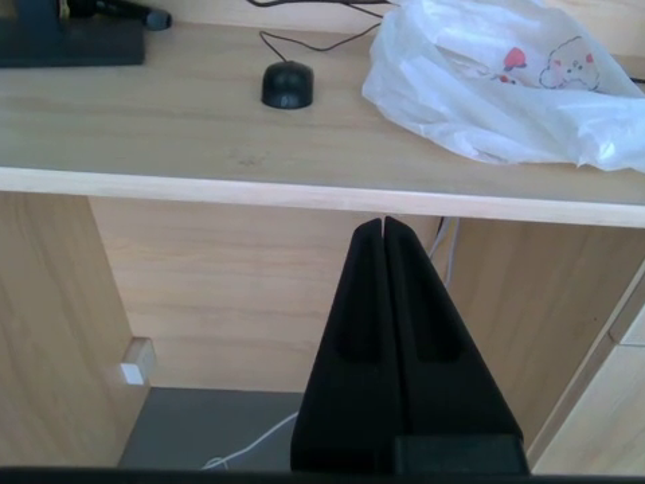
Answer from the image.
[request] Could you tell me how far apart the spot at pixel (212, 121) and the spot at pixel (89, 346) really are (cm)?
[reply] They're about 75.2 centimetres apart.
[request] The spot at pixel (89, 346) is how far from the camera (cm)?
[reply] It's 93.1 centimetres away.
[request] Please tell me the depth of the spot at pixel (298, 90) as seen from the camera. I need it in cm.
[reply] 42.4 centimetres.
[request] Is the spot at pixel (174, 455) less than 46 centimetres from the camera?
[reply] no
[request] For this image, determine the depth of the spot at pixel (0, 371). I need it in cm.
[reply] Maybe 70.0 centimetres.
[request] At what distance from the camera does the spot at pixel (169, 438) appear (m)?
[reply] It's about 1.127 metres away.
